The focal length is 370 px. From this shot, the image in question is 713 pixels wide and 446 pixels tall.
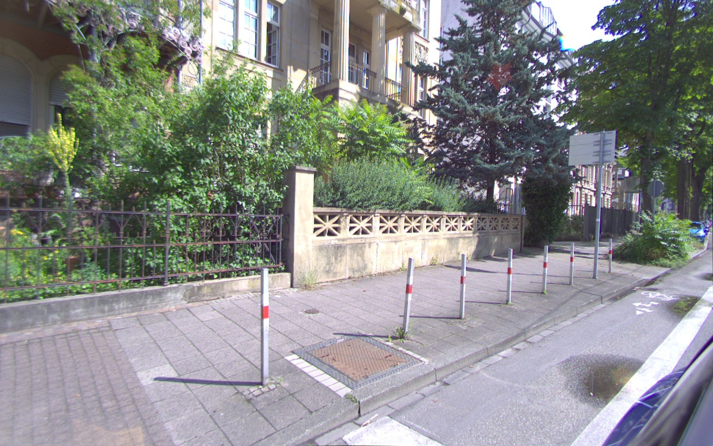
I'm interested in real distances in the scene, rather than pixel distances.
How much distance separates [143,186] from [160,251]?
1.22 metres

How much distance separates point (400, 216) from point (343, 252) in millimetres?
1988

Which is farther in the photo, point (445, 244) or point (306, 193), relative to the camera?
point (445, 244)

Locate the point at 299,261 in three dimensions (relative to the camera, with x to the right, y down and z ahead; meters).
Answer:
(-0.92, 0.71, 6.48)

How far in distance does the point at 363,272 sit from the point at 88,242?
4.76 metres

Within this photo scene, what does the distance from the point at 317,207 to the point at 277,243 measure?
0.94 meters

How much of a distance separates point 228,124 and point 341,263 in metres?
3.20

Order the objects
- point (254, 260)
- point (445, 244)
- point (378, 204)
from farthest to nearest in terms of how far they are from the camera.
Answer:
point (445, 244) → point (378, 204) → point (254, 260)

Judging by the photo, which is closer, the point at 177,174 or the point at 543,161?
the point at 177,174

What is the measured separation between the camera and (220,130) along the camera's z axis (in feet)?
19.7

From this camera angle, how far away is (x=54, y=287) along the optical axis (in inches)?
169

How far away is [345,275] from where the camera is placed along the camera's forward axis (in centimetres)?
734

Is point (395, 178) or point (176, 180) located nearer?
point (176, 180)

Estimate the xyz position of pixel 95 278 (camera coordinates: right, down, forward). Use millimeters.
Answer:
(-3107, 704, 4473)

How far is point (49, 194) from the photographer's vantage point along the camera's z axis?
23.2 feet

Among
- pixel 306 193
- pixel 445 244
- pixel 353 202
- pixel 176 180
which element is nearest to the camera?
pixel 176 180

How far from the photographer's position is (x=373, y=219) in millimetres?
7971

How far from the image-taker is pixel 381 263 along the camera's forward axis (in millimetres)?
8103

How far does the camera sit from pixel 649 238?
1329 cm

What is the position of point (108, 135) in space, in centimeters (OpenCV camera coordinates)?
(-481, -159, 731)

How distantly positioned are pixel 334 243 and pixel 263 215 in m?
1.47

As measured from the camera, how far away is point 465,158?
1269 cm

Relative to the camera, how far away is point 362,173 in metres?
7.73
